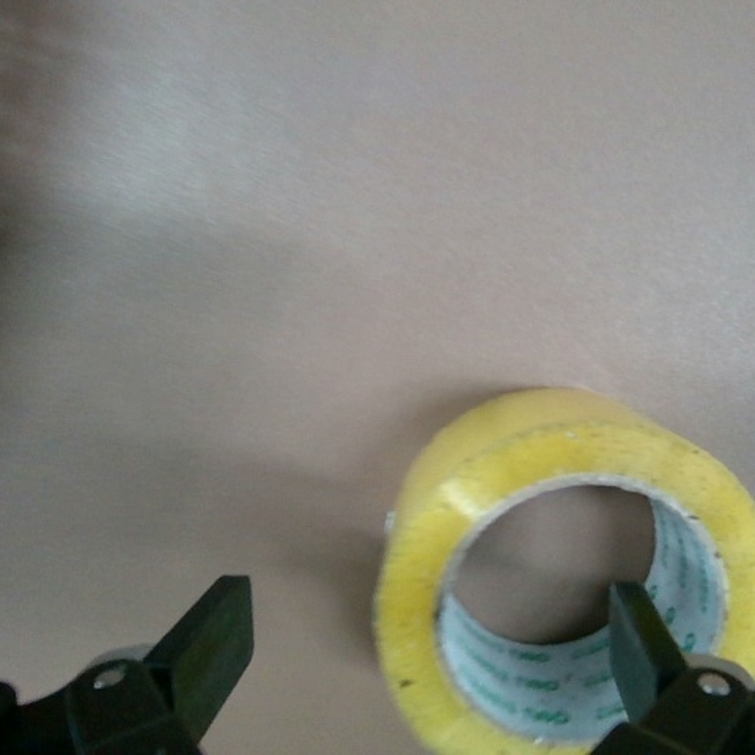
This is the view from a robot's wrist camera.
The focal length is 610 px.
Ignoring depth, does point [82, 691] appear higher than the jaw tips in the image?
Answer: no
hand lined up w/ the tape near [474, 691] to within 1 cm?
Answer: no
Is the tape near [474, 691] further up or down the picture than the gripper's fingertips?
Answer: down
